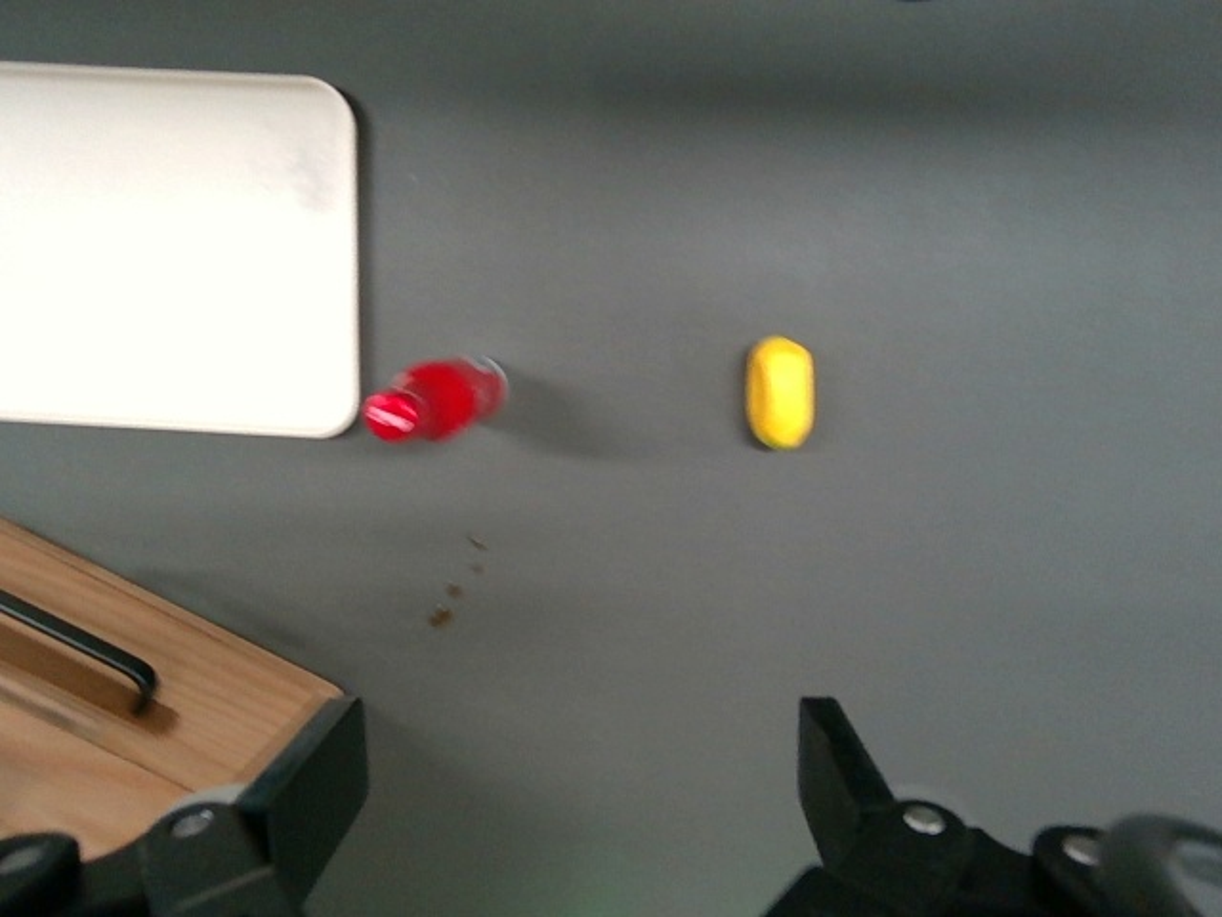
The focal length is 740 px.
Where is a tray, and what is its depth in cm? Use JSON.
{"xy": [172, 247], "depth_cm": 56.7}
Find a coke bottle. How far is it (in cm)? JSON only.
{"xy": [434, 400], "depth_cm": 43.3}
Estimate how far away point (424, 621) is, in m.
0.618
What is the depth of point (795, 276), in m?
0.556
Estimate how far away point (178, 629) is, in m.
0.594
